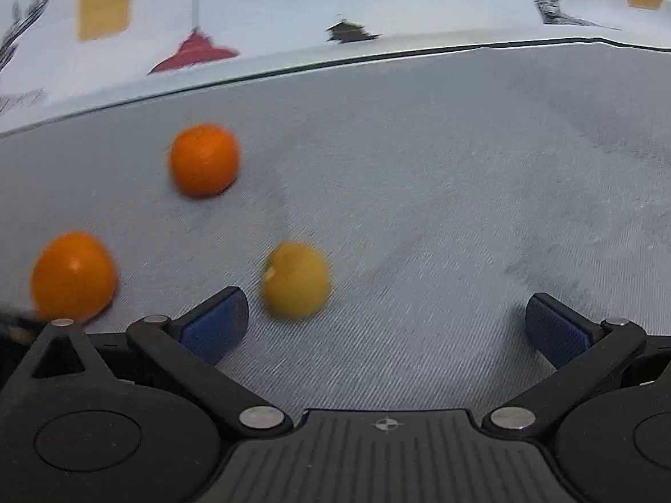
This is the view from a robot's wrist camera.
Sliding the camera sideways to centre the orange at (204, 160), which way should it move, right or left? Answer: left
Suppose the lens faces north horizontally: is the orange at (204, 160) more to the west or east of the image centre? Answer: west
